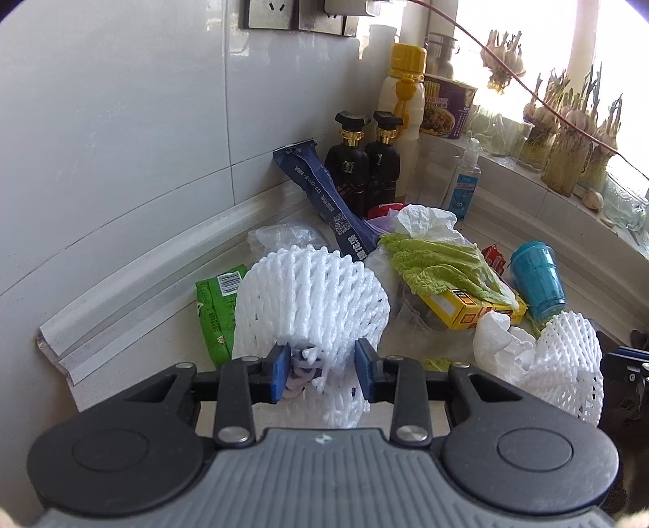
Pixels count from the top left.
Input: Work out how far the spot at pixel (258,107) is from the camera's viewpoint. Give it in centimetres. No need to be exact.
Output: roughly 28 centimetres
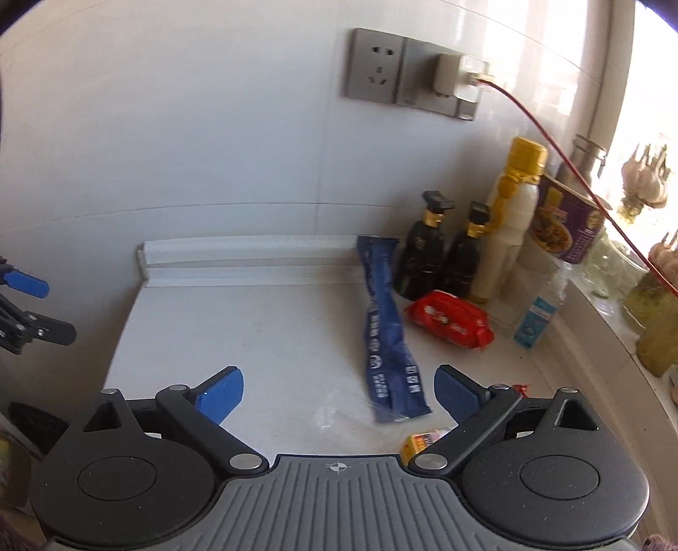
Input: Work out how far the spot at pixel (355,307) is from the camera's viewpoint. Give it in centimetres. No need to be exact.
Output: roughly 41 centimetres
